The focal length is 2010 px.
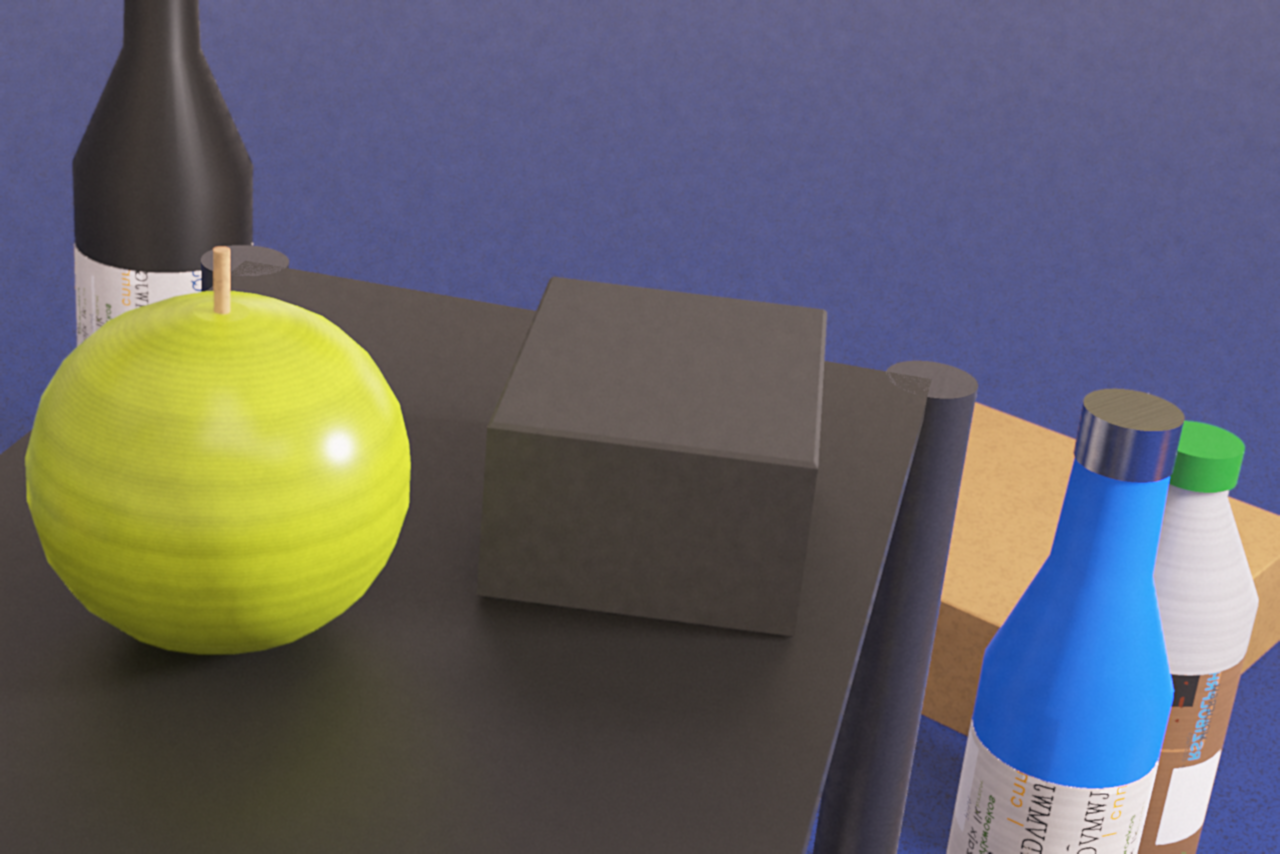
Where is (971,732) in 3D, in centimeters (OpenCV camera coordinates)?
(10.7, 9.9, 65.2)

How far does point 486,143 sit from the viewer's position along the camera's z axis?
154.7 cm

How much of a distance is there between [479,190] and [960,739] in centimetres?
71.1

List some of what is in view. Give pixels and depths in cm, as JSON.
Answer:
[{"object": "box", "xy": [656, 457], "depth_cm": 33.3}]

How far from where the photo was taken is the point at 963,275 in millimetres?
1373

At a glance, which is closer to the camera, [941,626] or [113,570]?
[113,570]

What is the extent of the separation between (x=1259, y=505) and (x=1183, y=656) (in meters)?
0.419

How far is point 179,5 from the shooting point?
2.709ft

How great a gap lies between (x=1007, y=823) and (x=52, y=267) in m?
0.802

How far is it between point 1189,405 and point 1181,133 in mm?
613

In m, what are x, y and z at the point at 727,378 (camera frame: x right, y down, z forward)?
(0.016, -0.009, 0.359)

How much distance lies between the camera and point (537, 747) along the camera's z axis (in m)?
0.309

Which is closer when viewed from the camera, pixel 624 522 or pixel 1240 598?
pixel 624 522

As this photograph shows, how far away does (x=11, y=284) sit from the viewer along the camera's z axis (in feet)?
3.973

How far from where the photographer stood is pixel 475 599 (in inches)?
13.70

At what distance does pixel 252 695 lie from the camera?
31.5 centimetres

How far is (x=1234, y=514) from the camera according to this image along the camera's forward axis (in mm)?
941
